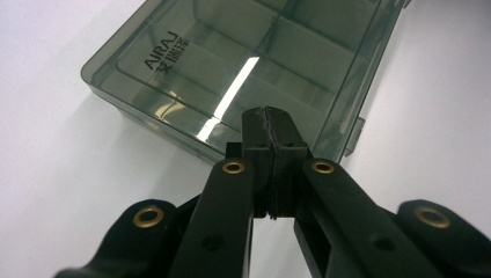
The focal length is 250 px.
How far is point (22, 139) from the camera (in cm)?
15.6
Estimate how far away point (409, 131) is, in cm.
19.2
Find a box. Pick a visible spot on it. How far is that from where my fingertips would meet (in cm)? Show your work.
Where the fingertips would meet: pixel (268, 143), depth ≈ 11.2 cm
Box: pixel (232, 64), depth ≈ 14.6 cm
Forward = object depth - fingertip depth = 14.6 - 11.2 = 3.4 cm
Right of the fingertips ≈ -1.8 cm
Down from the fingertips ≈ -4.5 cm
Distance = sqrt(forward^2 + right^2 + down^2) = sqrt(3.4^2 + (-1.8)^2 + (-4.5)^2) = 5.9 cm
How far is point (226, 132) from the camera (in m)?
0.13
